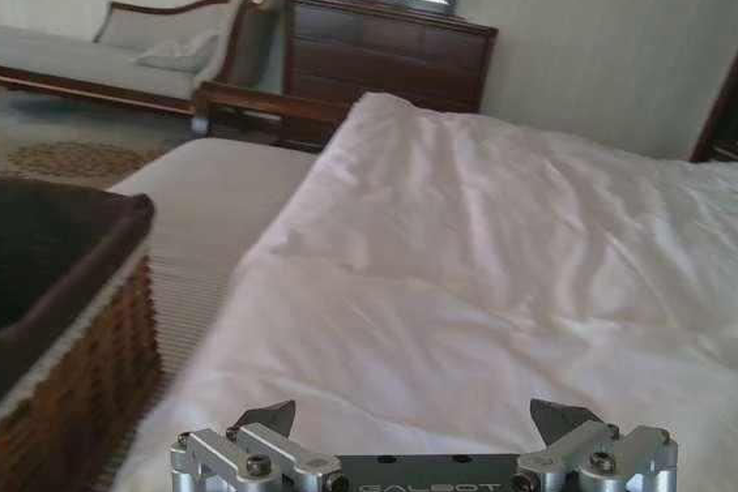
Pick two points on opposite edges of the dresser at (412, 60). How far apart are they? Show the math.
Actual size ≈ 112.4 cm
Edges: (286, 42), (487, 72)
Size in the image = √((487 − 286)² + (72 − 42)²) = 203 px
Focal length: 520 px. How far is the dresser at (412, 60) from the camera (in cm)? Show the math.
Distance from the camera = focal length × actual size / size in the image = 520 × 112.4 / 203 = 287.9 cm
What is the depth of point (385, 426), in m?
0.350
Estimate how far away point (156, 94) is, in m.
2.745
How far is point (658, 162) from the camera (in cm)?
155.7
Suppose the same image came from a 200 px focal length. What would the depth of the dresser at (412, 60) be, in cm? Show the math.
Distance from the camera = focal length × actual size / size in the image = 200 × 112.4 / 203 = 110.7 cm
